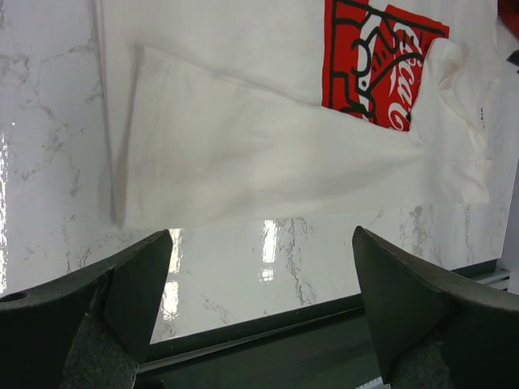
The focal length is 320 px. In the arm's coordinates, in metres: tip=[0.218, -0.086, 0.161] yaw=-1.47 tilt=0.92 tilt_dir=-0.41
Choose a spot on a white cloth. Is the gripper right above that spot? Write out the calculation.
White cloth: at (240, 146)
Going straight down, the gripper lands at: (167, 200)
Error right in the picture: about 0.071 m
Error up in the picture: about 0.048 m
Picture right, in the arm's axes = (cos(yaw), sin(yaw)) = (cos(-1.47), sin(-1.47)) = (0.101, -0.995)
Picture up, in the arm's axes = (-sin(yaw), cos(yaw)) = (0.995, 0.101)
Move = error right * picture right + error up * picture up = 0.071 * (0.101, -0.995) + 0.048 * (0.995, 0.101) = (0.055, -0.066) m
Target = tip + move = (0.218, -0.086) + (0.055, -0.066) = (0.273, -0.152) m
Length of the move = sqrt(0.055^2 + (-0.066)^2) = 0.086 m
Lined up (within 0.02 m)? 0.086 >= 0.02, so no
